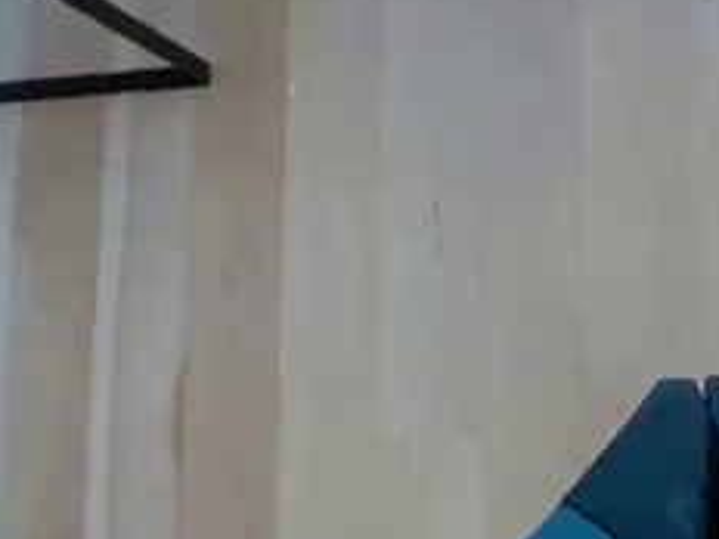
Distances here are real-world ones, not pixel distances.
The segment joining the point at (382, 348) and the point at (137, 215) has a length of 14 cm.
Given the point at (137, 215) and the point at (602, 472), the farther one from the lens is the point at (137, 215).
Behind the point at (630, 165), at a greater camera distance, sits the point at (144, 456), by 7 cm.
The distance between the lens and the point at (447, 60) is 46 cm.
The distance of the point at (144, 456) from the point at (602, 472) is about 44 cm.
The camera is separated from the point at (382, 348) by 46 cm.
